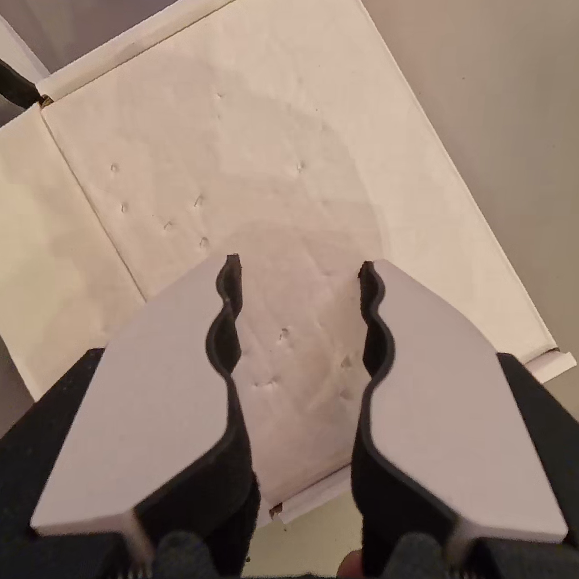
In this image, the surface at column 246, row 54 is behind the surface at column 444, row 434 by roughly 74 mm.
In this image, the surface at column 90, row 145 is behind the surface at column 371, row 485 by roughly 77 mm.
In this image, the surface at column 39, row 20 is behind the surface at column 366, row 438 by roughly 128 mm.
